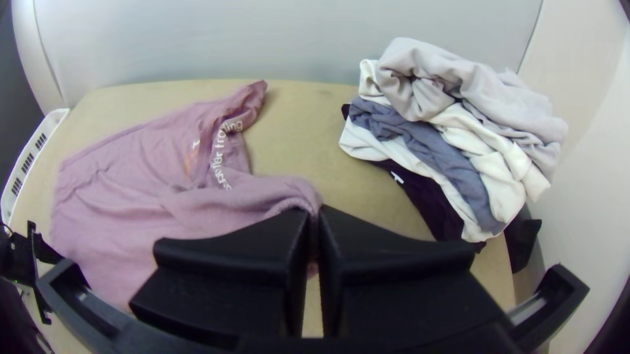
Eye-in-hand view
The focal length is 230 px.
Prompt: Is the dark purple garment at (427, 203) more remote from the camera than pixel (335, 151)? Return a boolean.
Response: False

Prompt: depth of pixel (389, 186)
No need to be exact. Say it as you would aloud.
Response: Twelve inches.

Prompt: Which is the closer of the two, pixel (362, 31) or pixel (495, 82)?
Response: Pixel (495, 82).

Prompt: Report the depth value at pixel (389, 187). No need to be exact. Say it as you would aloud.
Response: Twelve inches.

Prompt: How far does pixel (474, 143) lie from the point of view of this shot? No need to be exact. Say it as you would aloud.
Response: Seven inches.

